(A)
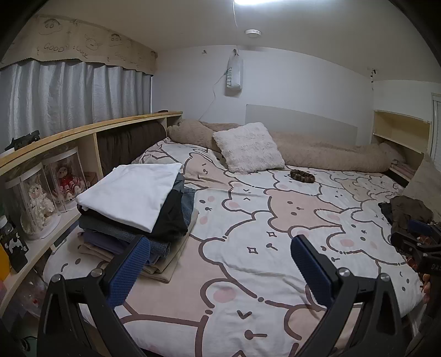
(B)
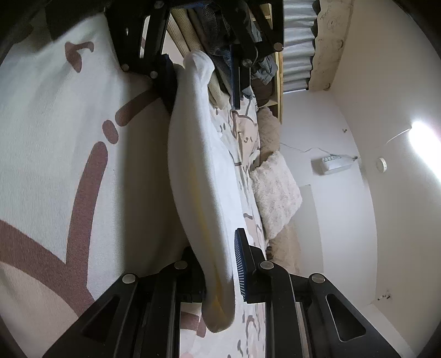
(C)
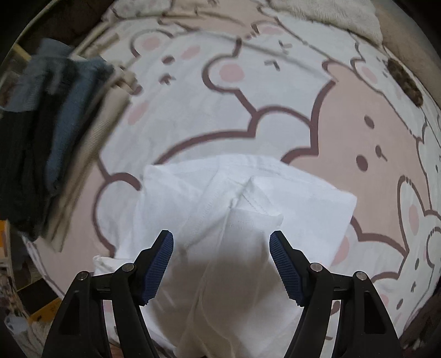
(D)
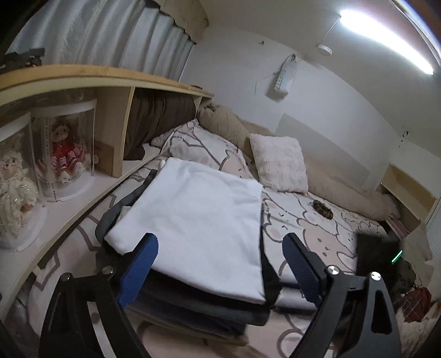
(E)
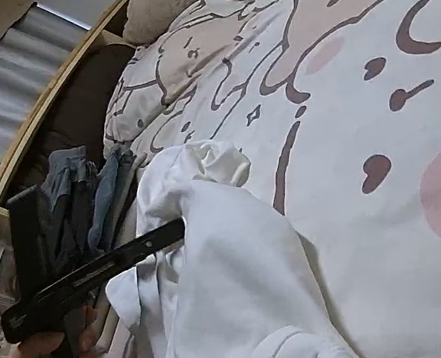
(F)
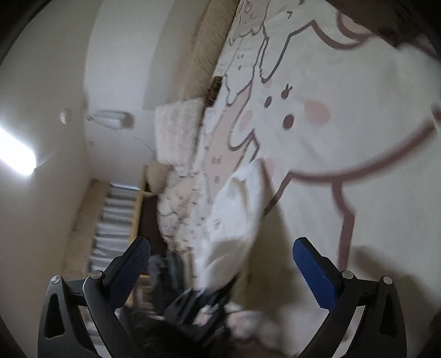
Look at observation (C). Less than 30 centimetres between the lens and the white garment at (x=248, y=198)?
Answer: yes
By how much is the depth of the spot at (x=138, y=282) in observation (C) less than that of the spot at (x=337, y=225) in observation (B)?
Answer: 106.9 centimetres
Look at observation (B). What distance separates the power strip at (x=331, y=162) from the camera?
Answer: approx. 109.9 centimetres
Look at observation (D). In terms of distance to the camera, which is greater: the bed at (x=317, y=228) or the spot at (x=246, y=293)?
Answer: the bed at (x=317, y=228)
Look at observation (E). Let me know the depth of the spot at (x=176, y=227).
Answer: approx. 30.2 centimetres
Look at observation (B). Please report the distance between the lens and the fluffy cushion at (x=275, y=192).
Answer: approx. 83.3 centimetres
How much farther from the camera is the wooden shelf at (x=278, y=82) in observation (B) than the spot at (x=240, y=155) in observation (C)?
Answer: 60.9 centimetres
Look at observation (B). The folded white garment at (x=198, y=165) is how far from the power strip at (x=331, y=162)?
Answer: approx. 133.5 centimetres
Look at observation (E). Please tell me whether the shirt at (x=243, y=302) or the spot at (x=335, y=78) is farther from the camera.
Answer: the spot at (x=335, y=78)
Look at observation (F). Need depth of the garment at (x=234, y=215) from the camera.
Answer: approx. 32.8 centimetres
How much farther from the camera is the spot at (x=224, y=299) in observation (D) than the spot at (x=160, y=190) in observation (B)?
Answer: 8.9 centimetres
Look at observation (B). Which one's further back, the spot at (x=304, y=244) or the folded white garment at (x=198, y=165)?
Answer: the spot at (x=304, y=244)
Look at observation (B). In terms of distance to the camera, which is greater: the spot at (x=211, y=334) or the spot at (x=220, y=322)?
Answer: the spot at (x=211, y=334)
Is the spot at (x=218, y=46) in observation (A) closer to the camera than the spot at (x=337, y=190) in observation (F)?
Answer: no
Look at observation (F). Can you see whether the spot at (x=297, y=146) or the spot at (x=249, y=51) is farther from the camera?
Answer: the spot at (x=249, y=51)
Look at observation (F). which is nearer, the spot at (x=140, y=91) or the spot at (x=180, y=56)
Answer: the spot at (x=180, y=56)
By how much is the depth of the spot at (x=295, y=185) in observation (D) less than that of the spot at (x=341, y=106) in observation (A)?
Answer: 21.8 centimetres
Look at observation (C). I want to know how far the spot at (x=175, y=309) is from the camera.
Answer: approx. 16.8 centimetres
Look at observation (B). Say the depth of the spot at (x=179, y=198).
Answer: approx. 8.4 centimetres
